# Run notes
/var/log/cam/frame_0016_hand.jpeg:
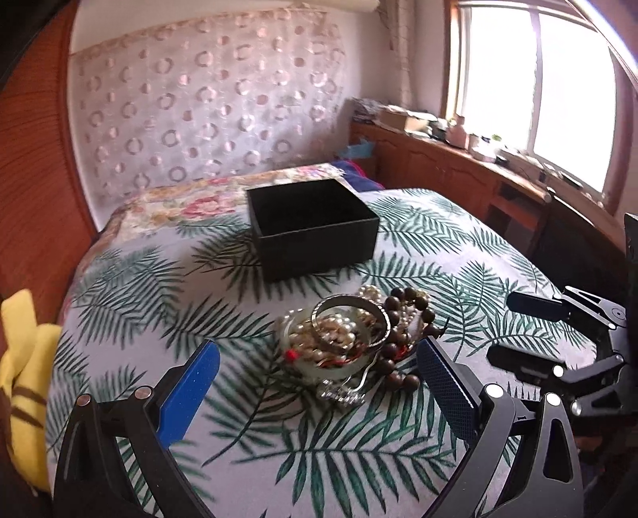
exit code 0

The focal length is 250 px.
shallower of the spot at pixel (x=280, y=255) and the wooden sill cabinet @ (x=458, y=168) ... the spot at pixel (x=280, y=255)
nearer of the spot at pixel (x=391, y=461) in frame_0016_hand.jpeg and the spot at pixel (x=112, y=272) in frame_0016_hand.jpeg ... the spot at pixel (x=391, y=461) in frame_0016_hand.jpeg
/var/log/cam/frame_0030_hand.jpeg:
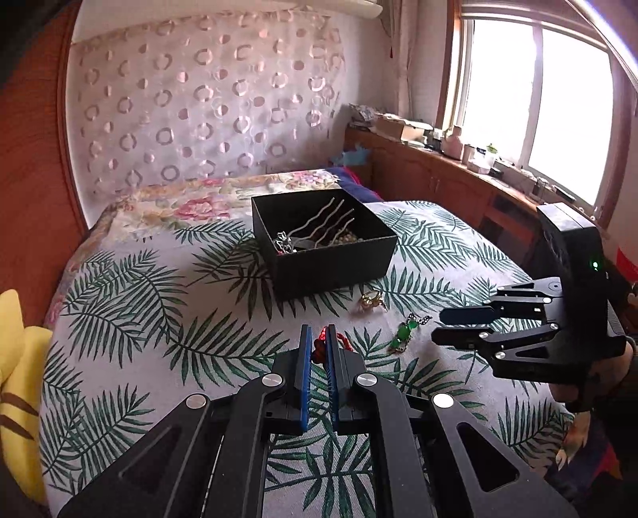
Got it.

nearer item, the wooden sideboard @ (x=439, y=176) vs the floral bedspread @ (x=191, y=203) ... the floral bedspread
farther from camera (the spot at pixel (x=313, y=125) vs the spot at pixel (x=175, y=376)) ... the spot at pixel (x=313, y=125)
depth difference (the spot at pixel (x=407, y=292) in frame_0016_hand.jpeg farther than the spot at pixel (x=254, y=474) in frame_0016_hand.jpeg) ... 101 mm
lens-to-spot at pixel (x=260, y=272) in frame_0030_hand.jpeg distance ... 266 mm
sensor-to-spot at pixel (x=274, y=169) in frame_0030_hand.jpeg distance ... 2024 mm
